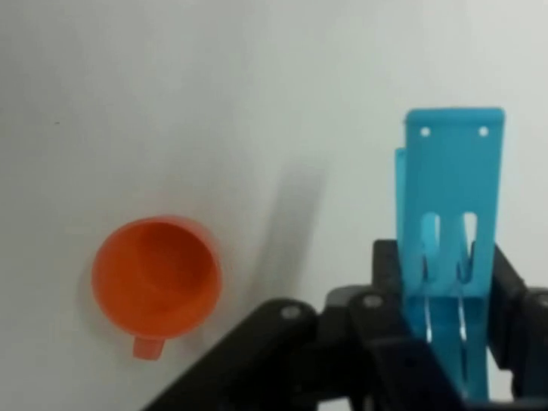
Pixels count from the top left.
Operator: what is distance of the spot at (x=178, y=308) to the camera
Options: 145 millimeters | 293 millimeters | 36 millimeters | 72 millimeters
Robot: 293 millimeters
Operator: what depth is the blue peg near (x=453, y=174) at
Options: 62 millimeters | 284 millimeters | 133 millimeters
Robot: 133 millimeters
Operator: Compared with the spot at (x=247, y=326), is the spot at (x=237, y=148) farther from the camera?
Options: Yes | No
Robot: Yes
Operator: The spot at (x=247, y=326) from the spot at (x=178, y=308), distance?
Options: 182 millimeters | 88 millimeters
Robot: 182 millimeters
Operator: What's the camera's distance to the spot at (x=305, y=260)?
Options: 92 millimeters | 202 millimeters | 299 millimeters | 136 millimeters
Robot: 299 millimeters
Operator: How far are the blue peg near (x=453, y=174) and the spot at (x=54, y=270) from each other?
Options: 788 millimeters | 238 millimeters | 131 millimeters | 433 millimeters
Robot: 238 millimeters
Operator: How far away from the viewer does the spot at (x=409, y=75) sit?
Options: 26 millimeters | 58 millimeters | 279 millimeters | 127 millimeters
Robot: 279 millimeters
